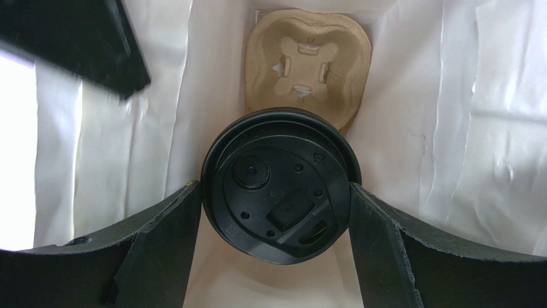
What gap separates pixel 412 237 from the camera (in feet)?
0.26

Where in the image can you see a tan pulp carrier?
[308, 57]

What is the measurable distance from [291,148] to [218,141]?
36 mm

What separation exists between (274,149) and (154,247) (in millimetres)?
68

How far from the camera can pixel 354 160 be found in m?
0.14

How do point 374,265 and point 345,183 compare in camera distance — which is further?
point 345,183

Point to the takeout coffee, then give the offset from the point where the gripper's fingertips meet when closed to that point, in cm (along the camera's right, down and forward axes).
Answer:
(282, 160), offset (0.3, -1.7, -1.5)

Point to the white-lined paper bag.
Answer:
(450, 128)

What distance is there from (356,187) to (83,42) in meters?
0.12

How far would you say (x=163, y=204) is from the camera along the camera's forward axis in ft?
0.36

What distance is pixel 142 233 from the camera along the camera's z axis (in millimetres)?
81

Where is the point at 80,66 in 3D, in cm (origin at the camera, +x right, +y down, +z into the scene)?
(-5.4, -2.5, 7.5)

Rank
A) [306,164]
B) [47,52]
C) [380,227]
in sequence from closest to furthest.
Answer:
[47,52]
[380,227]
[306,164]

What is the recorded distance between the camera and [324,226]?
0.467ft

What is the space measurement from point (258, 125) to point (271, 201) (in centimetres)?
3.8

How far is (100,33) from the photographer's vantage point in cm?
7.7

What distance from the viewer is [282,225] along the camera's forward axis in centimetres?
14.2

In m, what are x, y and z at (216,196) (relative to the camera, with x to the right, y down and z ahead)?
(-0.030, 0.020, 0.137)

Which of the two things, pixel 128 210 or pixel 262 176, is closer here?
pixel 128 210

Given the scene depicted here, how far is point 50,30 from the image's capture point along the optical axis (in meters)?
0.07
